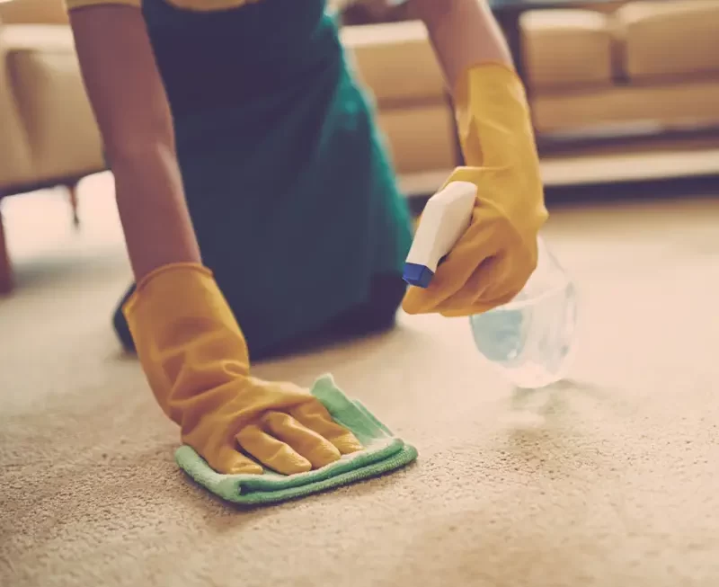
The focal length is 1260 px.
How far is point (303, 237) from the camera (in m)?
1.417
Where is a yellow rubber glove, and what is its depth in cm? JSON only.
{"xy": [496, 202], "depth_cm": 102.9}
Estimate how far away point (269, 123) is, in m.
1.428
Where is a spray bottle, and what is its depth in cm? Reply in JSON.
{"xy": [515, 322], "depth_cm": 118.9}
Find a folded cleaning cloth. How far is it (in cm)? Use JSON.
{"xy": [317, 479], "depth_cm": 100.9}
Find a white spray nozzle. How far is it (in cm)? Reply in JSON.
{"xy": [439, 230], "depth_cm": 98.8}
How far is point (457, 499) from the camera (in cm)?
97.6
